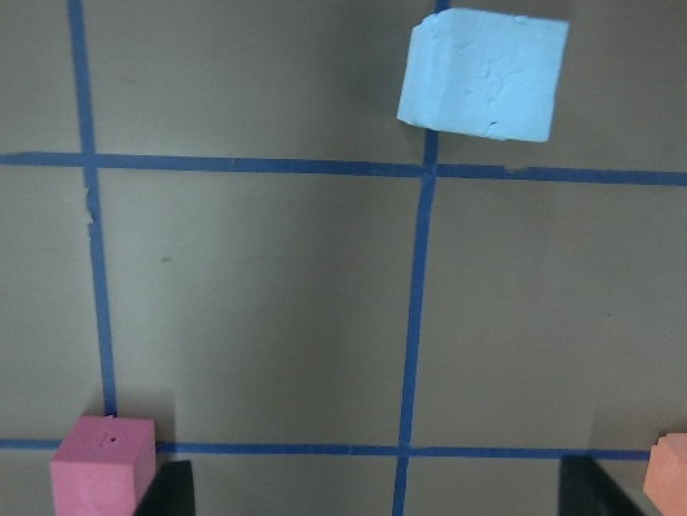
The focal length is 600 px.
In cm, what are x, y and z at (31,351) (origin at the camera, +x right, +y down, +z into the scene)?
(-24.0, 7.2, 45.4)

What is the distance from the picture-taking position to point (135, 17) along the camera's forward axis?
38.7 centimetres

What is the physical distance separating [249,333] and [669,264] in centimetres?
32.3

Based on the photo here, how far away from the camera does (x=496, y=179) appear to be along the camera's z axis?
43.3 cm

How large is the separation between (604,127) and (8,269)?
44.1 centimetres

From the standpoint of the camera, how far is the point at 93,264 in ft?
1.43

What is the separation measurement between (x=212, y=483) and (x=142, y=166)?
10.56 inches

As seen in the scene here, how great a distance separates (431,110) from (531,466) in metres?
0.33

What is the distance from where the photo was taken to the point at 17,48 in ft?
1.27

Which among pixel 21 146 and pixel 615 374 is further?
pixel 615 374

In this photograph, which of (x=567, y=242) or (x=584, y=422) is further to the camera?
(x=584, y=422)

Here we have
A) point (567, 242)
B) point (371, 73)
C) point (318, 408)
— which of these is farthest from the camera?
point (318, 408)

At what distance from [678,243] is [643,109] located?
0.11 meters

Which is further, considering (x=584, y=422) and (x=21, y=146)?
(x=584, y=422)

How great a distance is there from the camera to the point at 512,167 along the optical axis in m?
0.43

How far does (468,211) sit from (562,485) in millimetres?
310

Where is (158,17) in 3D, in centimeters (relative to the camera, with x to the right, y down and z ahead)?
(-12.1, -15.7, 38.8)

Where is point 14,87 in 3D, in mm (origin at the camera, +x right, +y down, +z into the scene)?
(-220, -114, 395)

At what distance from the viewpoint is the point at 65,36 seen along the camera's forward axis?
38.7cm

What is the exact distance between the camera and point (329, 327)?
462 mm

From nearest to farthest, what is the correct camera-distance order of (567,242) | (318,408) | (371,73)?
(371,73) < (567,242) < (318,408)

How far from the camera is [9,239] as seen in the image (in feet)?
1.40

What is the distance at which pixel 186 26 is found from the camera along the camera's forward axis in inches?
15.36
